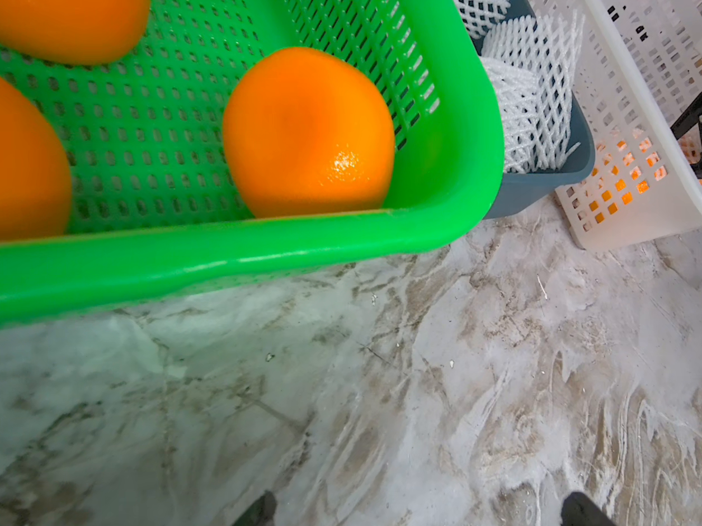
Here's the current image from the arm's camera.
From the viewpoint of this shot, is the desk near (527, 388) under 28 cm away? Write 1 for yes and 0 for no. 1
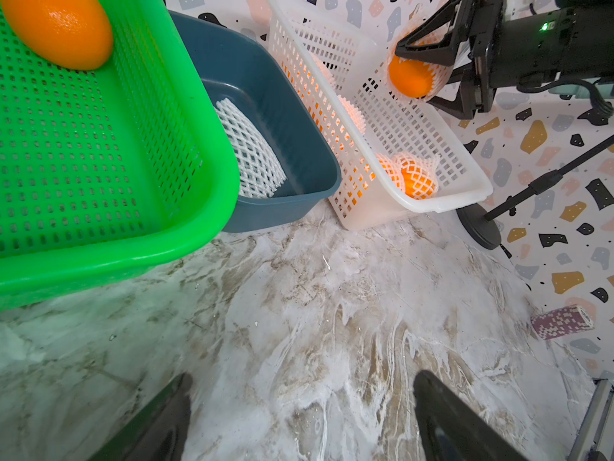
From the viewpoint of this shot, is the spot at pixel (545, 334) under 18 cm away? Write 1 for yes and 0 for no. 0
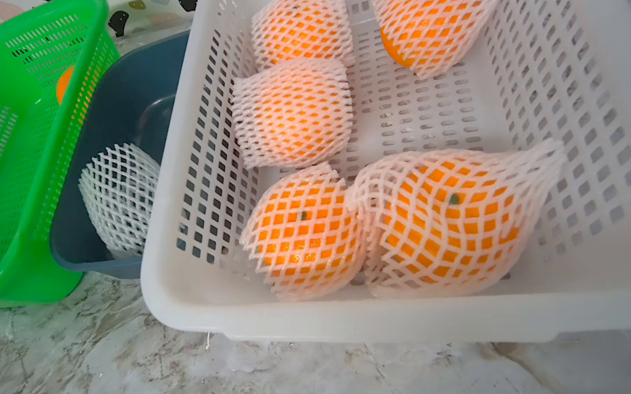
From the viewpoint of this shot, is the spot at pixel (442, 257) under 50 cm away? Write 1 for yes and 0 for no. 1
